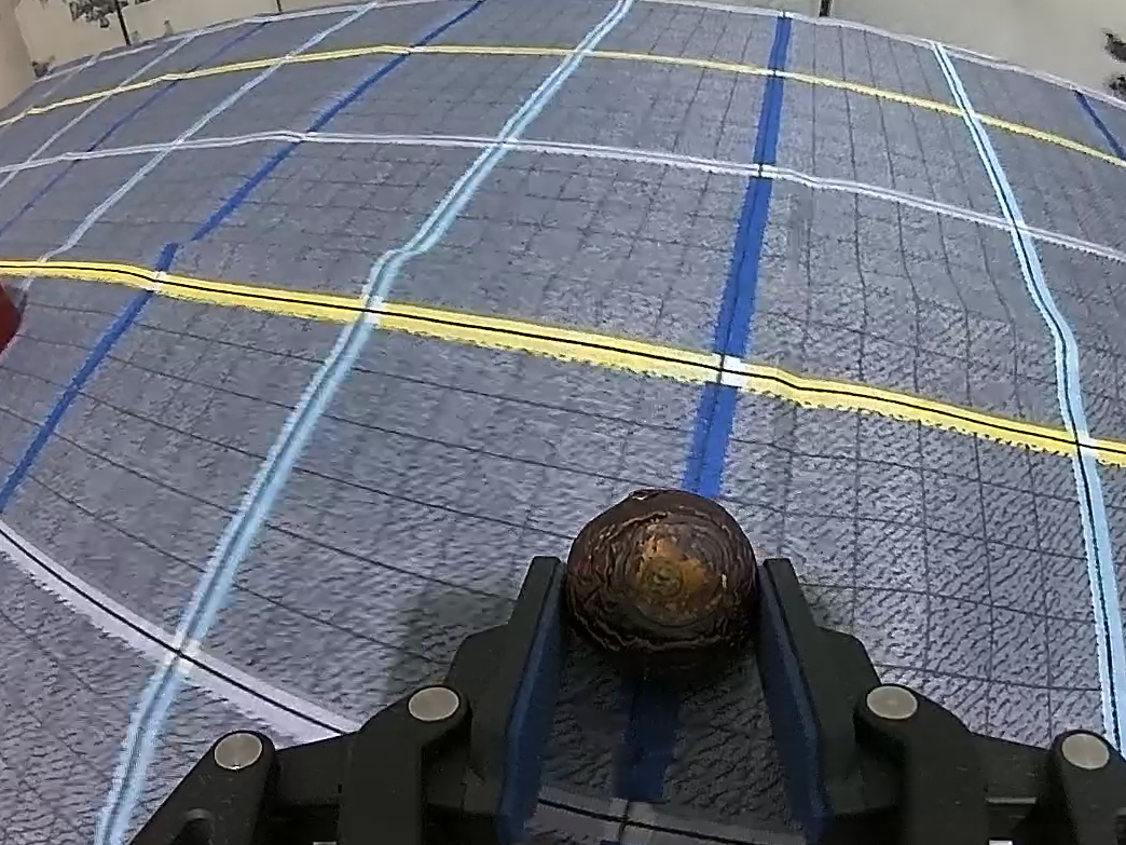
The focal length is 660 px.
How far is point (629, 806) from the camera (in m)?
0.103
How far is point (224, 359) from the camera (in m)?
0.170
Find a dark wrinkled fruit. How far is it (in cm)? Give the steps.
Position in the image: (660, 573)
Edge pixels: (566, 584), (756, 584)
Size in the image = 756 - 566 = 190 px
Physical size ≈ 3.3 cm
Distance from the camera = focal length * physical size / size in the image = 660 * 3.3 / 190 = 11.5 cm
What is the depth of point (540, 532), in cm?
13.9
